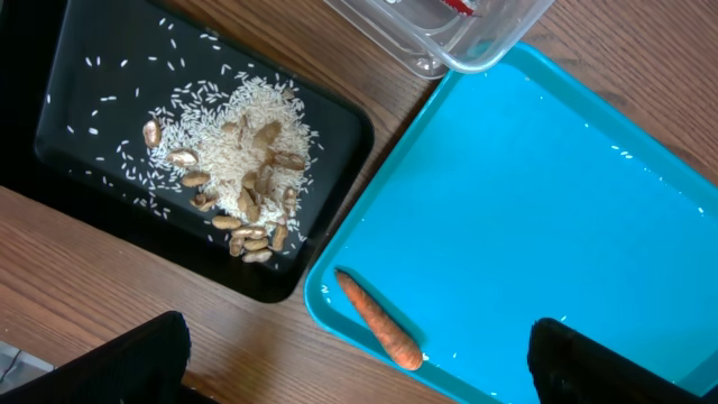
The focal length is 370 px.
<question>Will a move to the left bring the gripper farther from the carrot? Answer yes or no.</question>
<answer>yes</answer>
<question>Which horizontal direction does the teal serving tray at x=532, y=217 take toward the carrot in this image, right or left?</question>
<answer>left</answer>
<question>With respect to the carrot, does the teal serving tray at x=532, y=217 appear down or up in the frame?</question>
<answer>up</answer>
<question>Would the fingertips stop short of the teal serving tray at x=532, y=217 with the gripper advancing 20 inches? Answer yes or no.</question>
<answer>no</answer>
